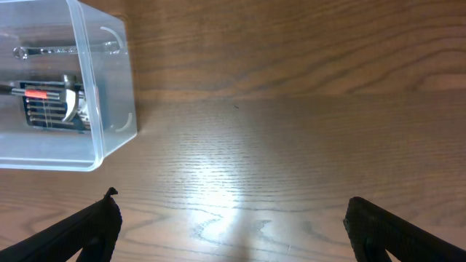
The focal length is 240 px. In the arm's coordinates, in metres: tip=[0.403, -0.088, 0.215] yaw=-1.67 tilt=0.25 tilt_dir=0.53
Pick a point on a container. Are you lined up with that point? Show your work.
Container: pixel (41, 22)
Going straight down, the gripper lands at: (257, 118)
Gap right in the image ≈ -0.304 m
Gap up in the image ≈ 0.128 m
Image right, in the arm's axes = (cos(yaw), sin(yaw)) = (cos(-1.67), sin(-1.67)) = (-0.099, -0.995)
Image up, in the arm's axes = (-sin(yaw), cos(yaw)) = (0.995, -0.099)
Move = gap right · image right + gap up · image up = -0.304 · (-0.099, -0.995) + 0.128 · (0.995, -0.099) = (0.157, 0.290) m
Goal = tip + move = (0.403, -0.088) + (0.157, 0.290) = (0.560, 0.202) m
Distance to move = √(0.157² + 0.290²) = 0.330 m
Lined up (within 0.02 m)? 0.330 ≥ 0.02, so no
